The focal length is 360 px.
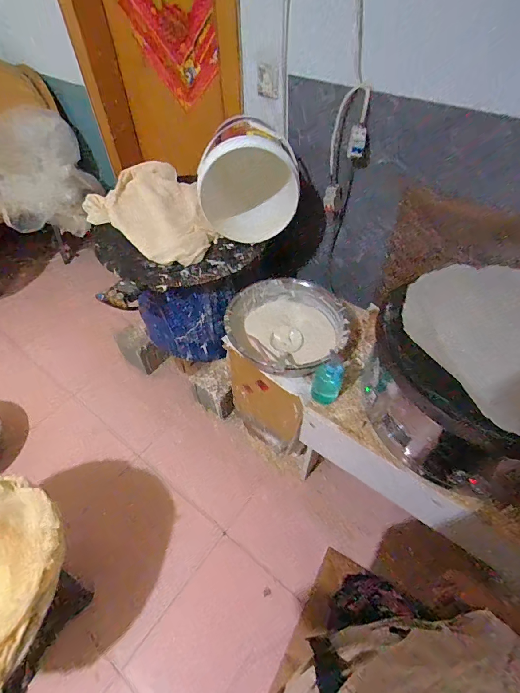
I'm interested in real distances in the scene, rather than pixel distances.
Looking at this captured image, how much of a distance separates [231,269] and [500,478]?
902 mm

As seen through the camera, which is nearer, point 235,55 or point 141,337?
point 235,55

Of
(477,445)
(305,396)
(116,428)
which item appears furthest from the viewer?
(116,428)

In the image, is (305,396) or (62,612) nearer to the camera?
(305,396)

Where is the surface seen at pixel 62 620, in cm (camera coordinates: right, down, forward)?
(-64.5, 89.7, 116.3)

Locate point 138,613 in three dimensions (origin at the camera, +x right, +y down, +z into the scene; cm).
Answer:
(-40.8, 89.8, 119.6)

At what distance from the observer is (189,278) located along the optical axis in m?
1.119

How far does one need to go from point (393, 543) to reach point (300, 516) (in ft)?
1.497

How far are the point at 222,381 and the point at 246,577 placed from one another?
72.4 cm

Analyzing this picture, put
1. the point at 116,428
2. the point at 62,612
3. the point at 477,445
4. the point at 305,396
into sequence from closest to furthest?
the point at 477,445
the point at 305,396
the point at 62,612
the point at 116,428

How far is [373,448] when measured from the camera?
961mm

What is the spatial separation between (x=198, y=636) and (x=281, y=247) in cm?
130.0

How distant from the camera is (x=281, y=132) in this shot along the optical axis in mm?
1213

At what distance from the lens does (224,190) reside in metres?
1.278

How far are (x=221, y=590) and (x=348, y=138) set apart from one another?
1.516m

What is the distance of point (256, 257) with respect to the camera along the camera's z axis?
1.188 m

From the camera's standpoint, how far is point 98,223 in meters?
1.241

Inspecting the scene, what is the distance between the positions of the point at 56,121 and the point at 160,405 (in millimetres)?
1560

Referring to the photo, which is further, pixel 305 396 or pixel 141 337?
pixel 141 337

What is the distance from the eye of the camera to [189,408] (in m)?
1.651

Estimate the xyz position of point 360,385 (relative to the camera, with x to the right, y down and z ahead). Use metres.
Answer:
(0.305, 0.120, 1.082)

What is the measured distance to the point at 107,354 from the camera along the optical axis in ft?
7.106

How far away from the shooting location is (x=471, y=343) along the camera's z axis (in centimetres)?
82.3
